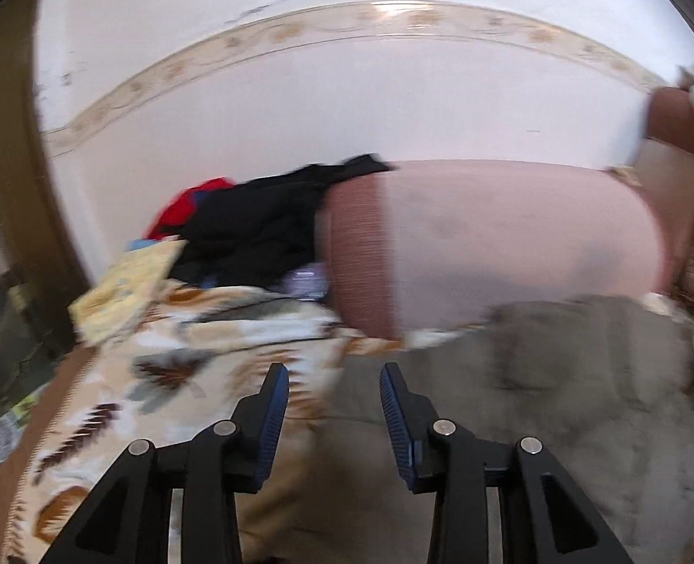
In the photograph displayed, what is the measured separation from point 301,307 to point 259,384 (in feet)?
0.495

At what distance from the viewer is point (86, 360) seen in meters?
0.390

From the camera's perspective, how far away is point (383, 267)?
432mm

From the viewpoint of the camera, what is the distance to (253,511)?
20.3 centimetres

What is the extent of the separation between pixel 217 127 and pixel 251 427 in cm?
71.4

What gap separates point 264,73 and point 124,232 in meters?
0.639

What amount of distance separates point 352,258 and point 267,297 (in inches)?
5.87

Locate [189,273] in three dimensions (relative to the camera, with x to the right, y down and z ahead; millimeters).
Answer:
(-305, -18, 519)

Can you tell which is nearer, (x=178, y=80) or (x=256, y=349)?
(x=256, y=349)

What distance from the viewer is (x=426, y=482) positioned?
0.195ft

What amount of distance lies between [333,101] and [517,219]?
442 millimetres

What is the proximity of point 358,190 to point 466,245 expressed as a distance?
8.00 inches

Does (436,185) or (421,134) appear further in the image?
(421,134)

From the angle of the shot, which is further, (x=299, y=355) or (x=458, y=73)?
(x=458, y=73)

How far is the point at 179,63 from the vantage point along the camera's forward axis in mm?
491

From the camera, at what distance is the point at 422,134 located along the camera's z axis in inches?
23.02

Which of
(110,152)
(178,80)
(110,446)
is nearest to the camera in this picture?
(110,446)

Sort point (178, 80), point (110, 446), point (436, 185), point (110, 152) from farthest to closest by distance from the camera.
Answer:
1. point (110, 152)
2. point (178, 80)
3. point (436, 185)
4. point (110, 446)

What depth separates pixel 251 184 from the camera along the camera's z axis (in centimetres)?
59.8

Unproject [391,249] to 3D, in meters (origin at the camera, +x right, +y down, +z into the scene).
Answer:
(0.065, -0.048, 0.426)

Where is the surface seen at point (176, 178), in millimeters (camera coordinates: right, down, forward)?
(-443, -276, 653)

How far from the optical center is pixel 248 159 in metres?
0.631

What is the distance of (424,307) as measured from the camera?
42.8 cm
